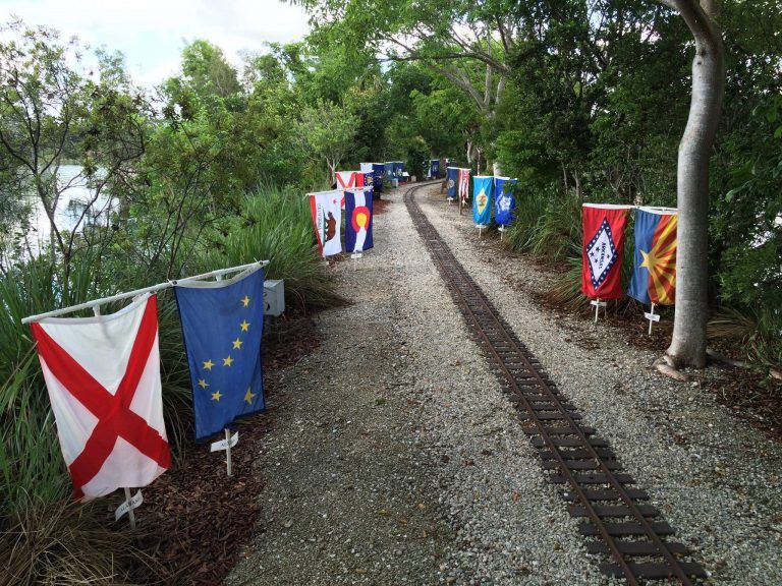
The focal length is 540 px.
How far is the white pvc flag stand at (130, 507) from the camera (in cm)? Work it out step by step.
Edges: (141, 490), (130, 523)
Actual size ~ 27.3 cm
Size in the image = sqrt((141 - 130)**2 + (523 - 490)**2) = 35 px
Depth = focal length * actual size / size in the image = 540 * 27.3 / 35 = 421.2 cm
